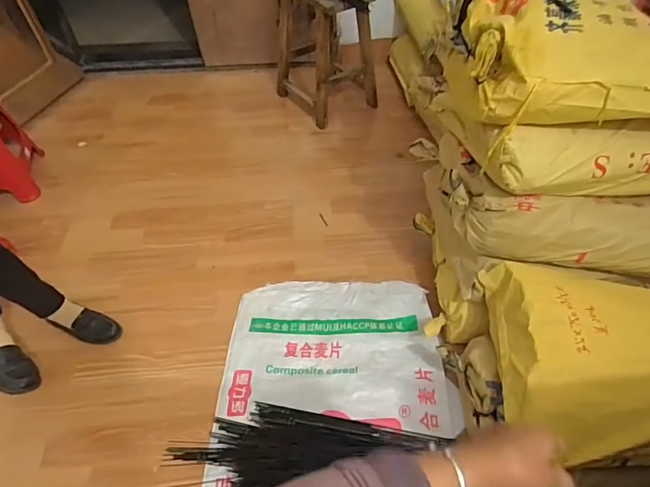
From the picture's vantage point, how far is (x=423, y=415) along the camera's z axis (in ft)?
3.877

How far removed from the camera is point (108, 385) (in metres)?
1.303

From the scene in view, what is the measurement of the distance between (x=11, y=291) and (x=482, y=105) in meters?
1.330

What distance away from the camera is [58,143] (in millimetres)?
2133

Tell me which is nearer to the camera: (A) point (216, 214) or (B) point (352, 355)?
(B) point (352, 355)

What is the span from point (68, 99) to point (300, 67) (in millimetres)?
1272

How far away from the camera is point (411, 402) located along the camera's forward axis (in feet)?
3.948

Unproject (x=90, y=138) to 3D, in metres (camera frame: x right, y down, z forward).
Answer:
(-1.132, -0.501, 2.189)

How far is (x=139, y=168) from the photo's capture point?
2014 mm

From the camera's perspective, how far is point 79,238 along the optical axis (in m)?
1.730

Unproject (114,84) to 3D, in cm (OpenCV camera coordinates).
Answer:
(-117.4, -88.4, 254.1)

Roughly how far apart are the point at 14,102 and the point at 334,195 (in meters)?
1.718

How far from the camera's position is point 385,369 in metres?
1.279

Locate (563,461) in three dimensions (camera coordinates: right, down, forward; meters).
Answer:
(0.489, 0.447, 0.842)

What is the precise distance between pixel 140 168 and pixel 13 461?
1251 millimetres

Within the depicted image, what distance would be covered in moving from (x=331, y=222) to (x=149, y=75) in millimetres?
1601

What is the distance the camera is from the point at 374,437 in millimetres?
1111

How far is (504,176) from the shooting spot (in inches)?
35.35

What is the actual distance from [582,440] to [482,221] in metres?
0.511

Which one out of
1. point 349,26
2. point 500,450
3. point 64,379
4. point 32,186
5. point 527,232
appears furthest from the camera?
point 349,26

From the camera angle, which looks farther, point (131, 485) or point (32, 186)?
point (32, 186)

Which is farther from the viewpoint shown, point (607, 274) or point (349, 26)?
point (349, 26)

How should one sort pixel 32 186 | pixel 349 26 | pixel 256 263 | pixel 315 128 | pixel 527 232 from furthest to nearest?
pixel 349 26 → pixel 315 128 → pixel 32 186 → pixel 256 263 → pixel 527 232
